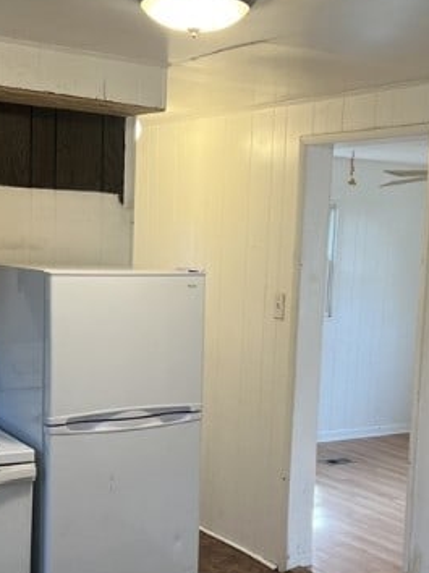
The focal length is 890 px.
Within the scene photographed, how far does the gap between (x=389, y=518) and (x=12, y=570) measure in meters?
2.87

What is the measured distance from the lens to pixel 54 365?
274cm

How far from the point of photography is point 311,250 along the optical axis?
13.5ft

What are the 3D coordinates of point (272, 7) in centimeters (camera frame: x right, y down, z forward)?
(16, -75, 245)

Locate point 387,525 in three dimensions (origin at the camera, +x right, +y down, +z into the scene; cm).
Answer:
(97, 134, 491)

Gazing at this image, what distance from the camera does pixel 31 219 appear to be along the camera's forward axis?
3384 millimetres

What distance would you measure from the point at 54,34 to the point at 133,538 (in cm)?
167

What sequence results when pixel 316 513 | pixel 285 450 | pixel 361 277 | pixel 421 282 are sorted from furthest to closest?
pixel 361 277 > pixel 316 513 > pixel 285 450 > pixel 421 282

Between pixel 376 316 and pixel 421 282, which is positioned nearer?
pixel 421 282

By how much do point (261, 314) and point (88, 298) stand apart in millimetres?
1666

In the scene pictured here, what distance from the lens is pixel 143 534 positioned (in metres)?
2.95

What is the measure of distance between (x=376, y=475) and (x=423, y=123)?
3139 mm

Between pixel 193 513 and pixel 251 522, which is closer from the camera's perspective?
pixel 193 513

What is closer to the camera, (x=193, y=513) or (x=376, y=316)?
(x=193, y=513)

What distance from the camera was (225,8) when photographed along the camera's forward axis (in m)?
2.26

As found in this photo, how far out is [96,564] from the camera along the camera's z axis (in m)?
2.86

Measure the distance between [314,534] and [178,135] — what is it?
89.7 inches

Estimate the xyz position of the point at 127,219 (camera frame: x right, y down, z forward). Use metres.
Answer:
(-0.35, -0.27, 3.59)

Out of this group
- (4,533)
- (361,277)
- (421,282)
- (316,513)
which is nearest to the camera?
(4,533)

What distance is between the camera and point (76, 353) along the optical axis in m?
2.78

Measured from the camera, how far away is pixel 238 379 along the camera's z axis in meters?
4.47

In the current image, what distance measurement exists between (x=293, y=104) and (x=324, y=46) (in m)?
1.18

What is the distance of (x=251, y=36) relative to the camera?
2.81m
